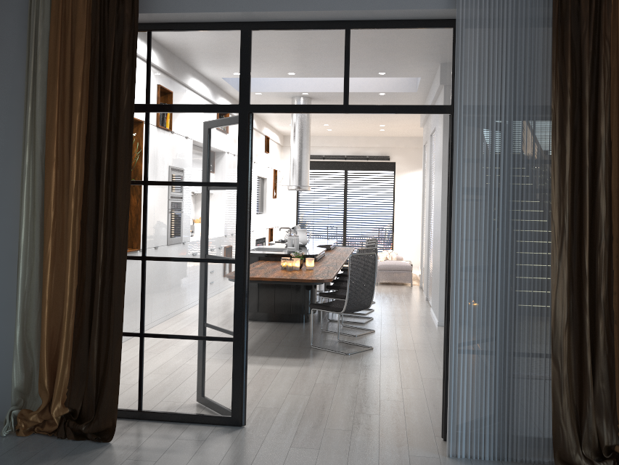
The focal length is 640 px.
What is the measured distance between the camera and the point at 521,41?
150 inches

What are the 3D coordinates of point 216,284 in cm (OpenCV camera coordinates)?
(-63, 35, 434)

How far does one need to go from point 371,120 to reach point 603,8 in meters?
9.92

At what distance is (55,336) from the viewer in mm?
4140

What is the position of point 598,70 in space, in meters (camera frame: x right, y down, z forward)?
(1.67, -0.94, 3.70)

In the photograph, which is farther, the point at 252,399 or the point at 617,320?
the point at 252,399

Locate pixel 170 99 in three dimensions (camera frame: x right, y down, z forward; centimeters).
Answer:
(-94, -90, 433)

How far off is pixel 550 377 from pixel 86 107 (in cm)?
332

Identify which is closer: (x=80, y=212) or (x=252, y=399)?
(x=80, y=212)

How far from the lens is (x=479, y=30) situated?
3.85 metres

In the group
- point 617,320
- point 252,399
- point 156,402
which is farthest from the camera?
point 252,399

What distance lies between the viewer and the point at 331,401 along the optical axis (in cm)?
497

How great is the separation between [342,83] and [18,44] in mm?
2169

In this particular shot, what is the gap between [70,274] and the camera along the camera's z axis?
13.4 ft

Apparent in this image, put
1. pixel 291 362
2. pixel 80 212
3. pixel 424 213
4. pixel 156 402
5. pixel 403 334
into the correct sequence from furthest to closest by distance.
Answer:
1. pixel 424 213
2. pixel 403 334
3. pixel 291 362
4. pixel 156 402
5. pixel 80 212

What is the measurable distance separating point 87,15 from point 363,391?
348cm

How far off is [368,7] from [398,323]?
5.20 metres

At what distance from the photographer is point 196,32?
4.29 metres

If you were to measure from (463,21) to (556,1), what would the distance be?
53 cm

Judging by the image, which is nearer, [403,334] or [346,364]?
[346,364]

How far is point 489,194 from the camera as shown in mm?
3876

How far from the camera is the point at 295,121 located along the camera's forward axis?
10844 mm

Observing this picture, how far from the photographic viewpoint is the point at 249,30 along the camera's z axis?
424cm
